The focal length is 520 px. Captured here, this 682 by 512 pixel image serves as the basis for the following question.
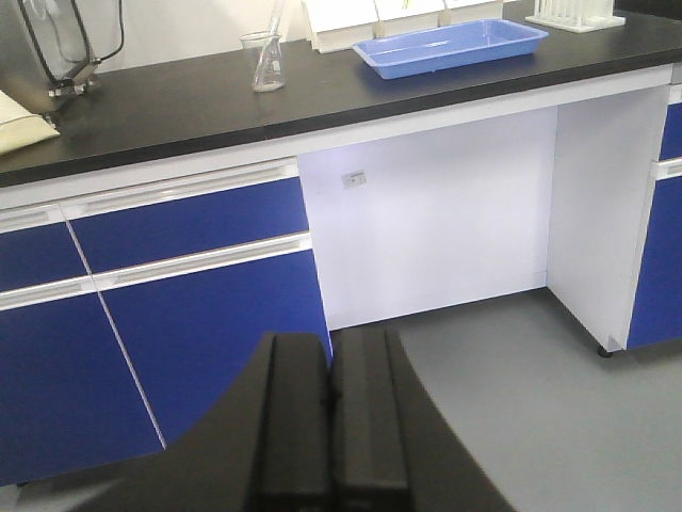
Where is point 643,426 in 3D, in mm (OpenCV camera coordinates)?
(646, 398, 1116)

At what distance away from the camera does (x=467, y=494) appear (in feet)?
0.221

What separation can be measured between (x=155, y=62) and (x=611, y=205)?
1.183 m

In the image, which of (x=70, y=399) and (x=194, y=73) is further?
(x=194, y=73)

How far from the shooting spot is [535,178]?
1363 millimetres

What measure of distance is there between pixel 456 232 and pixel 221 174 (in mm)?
743

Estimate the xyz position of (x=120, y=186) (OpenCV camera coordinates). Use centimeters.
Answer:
(-33.8, -7.8, 84.6)

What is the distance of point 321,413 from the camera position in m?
0.089

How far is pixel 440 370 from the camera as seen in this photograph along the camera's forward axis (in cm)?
132.6

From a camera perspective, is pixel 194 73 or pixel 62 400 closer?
pixel 62 400

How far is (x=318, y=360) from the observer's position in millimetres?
103

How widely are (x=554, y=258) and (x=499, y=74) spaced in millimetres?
732

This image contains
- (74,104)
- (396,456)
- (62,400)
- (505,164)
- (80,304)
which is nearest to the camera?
(396,456)

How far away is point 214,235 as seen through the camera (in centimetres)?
91.6

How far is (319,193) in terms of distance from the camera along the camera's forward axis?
4.226 feet

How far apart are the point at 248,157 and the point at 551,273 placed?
3.285ft

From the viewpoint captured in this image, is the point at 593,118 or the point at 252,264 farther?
the point at 593,118

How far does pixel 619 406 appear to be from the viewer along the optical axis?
1165 mm

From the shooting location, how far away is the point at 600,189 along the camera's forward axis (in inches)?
46.27

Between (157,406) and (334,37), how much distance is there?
0.886m

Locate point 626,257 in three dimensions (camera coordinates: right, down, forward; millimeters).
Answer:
(623, 48, 1137)

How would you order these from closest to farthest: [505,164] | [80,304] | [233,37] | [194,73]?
[80,304]
[194,73]
[505,164]
[233,37]

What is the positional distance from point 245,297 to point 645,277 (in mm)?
823
